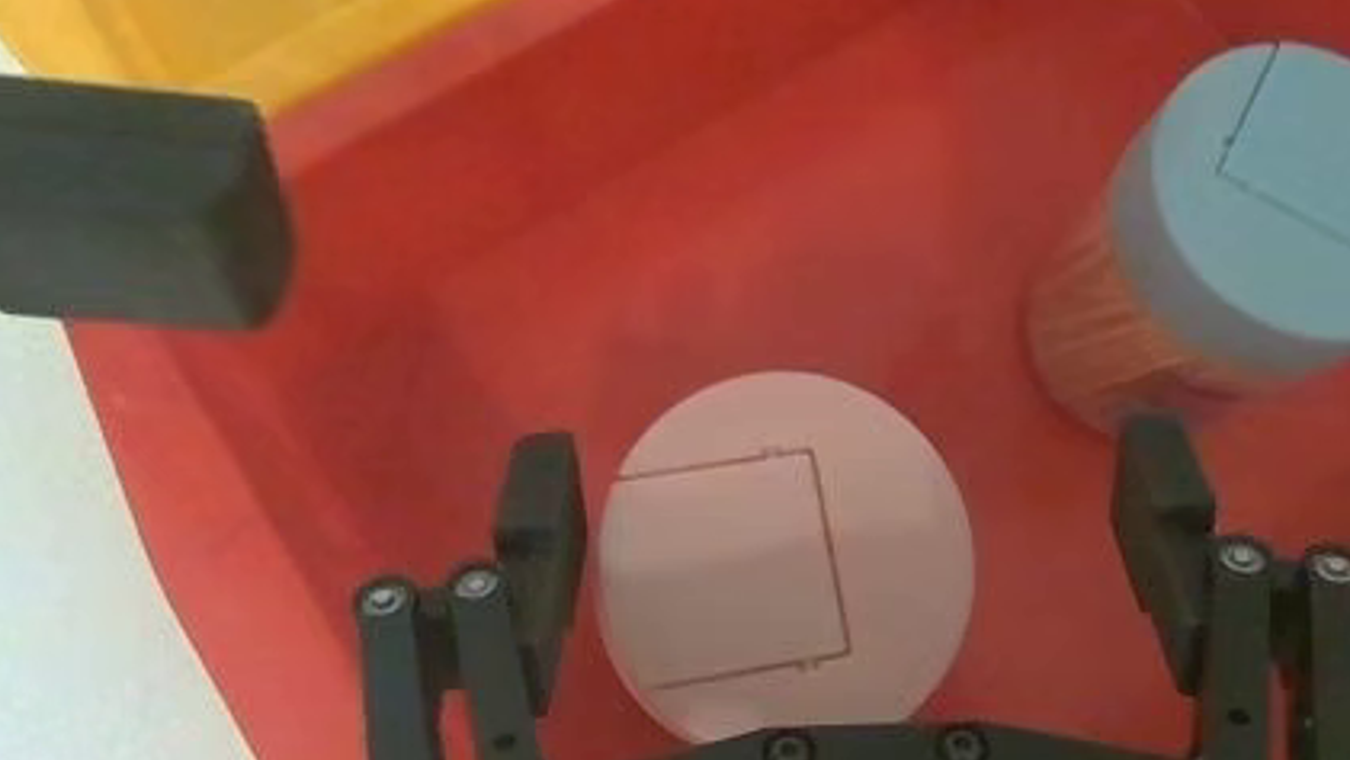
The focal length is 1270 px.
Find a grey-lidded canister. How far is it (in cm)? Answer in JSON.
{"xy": [1274, 213], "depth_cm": 18.6}
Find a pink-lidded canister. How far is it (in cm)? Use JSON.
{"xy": [787, 565], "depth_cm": 16.1}
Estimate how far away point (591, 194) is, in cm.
26.1
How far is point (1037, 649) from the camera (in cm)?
23.9
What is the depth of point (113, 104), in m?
0.074
